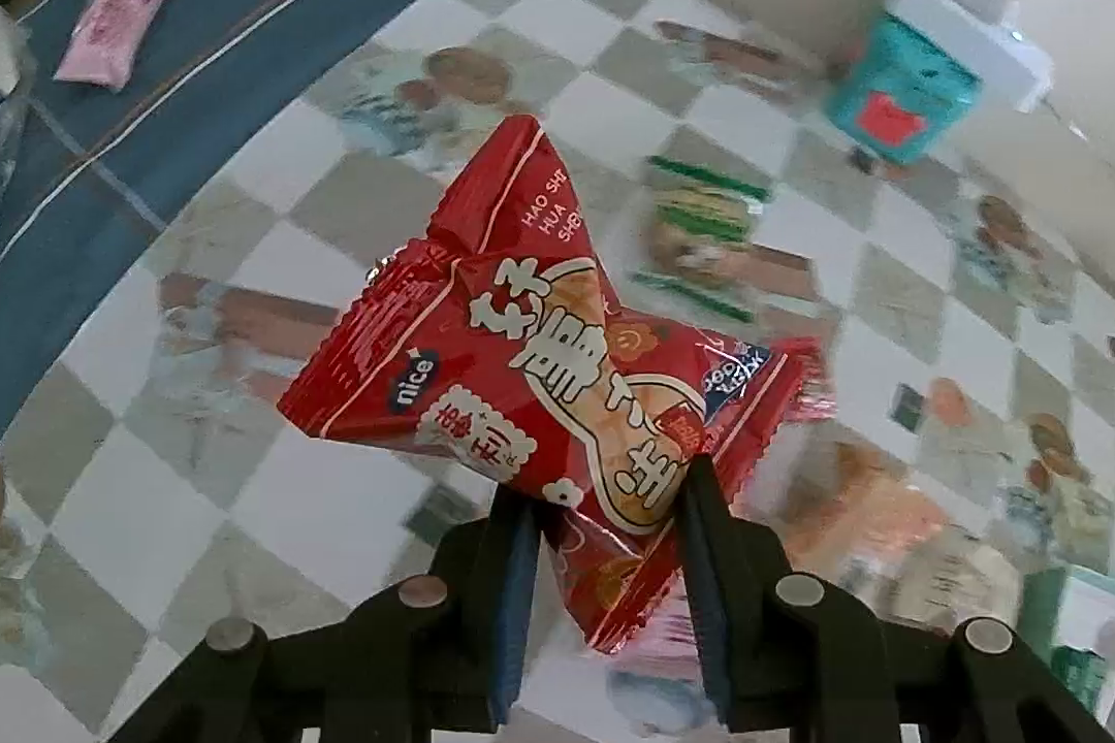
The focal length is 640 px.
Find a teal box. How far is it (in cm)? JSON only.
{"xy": [904, 93], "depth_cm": 35.1}
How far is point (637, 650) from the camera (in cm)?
19.9
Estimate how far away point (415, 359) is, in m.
0.096
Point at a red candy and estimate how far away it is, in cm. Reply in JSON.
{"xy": [491, 349], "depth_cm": 9.6}
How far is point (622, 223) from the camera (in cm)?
31.9
